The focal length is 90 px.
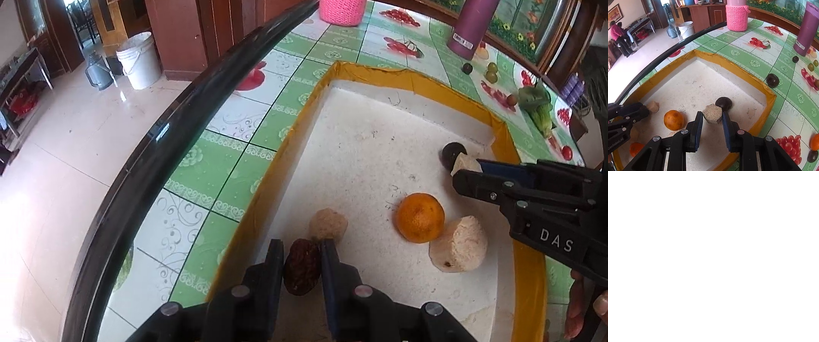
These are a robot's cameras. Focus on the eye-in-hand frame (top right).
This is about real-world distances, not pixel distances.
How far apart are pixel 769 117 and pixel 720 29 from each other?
32.0 centimetres

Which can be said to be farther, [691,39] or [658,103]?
[691,39]

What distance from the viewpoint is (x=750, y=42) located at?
0.818 ft

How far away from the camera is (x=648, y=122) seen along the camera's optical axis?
0.458 ft

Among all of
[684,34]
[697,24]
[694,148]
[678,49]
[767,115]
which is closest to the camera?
[694,148]

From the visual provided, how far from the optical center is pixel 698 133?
0.257 feet

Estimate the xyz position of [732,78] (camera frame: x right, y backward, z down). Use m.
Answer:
(0.033, -0.162, -0.012)

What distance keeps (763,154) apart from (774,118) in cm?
9.8

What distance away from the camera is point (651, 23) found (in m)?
2.274

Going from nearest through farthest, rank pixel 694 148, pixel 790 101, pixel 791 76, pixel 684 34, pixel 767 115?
pixel 694 148
pixel 767 115
pixel 790 101
pixel 791 76
pixel 684 34

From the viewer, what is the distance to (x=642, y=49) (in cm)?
199.9

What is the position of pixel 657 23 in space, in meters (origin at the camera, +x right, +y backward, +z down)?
(-2.142, -2.606, -2.441)

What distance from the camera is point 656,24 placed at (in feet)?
8.657

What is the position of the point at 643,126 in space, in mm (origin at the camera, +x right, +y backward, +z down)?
(-139, -135, 80)

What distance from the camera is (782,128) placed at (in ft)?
0.377

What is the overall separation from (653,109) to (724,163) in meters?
0.148

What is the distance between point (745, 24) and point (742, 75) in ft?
0.813

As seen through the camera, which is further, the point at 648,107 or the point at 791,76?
the point at 791,76

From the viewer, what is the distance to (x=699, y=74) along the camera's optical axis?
19.0cm

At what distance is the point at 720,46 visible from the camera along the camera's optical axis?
0.799ft

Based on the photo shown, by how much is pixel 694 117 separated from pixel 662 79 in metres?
0.105

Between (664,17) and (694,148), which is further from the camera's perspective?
(664,17)

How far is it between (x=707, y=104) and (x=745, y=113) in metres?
0.063
